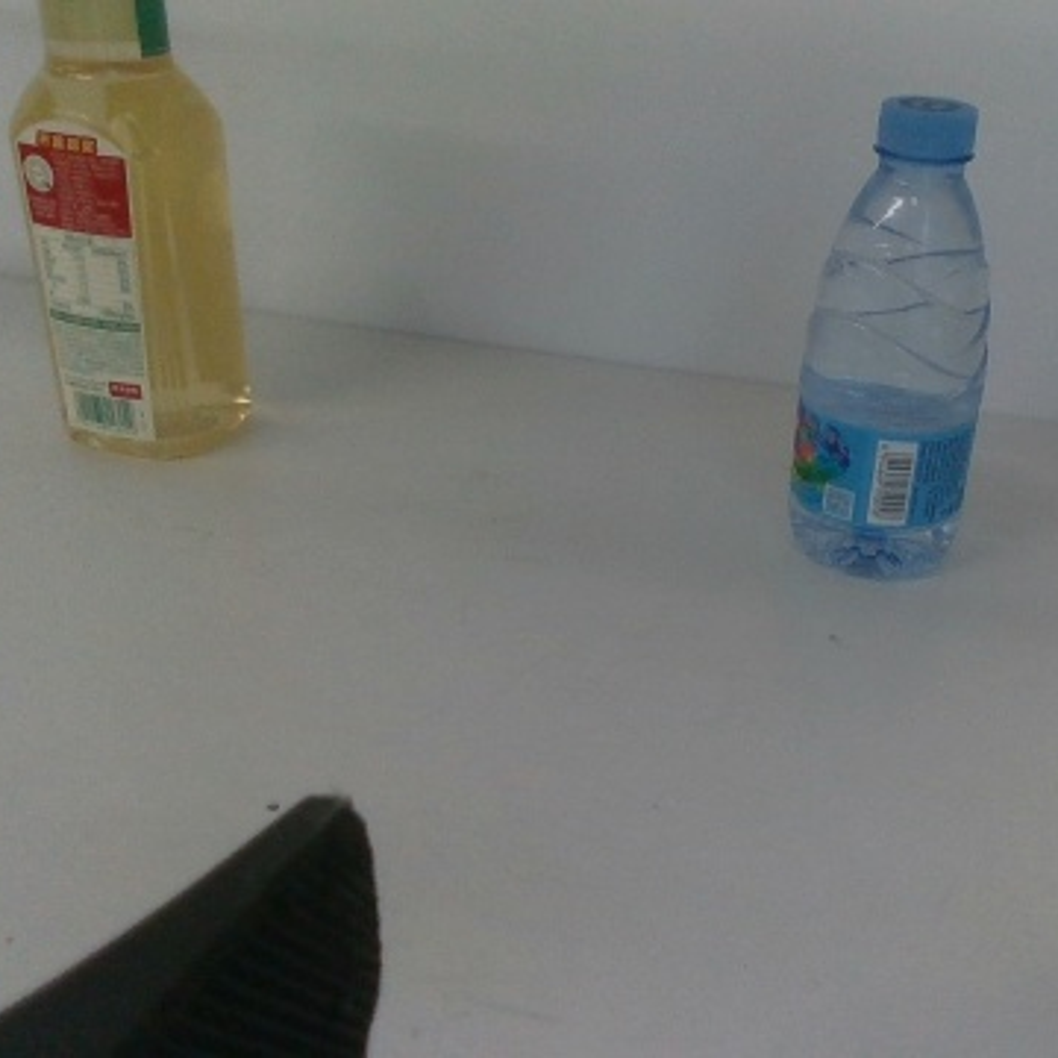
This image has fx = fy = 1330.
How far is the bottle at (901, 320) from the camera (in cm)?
46.4
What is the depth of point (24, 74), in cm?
64.9
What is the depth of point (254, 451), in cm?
55.1
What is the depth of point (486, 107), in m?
0.615
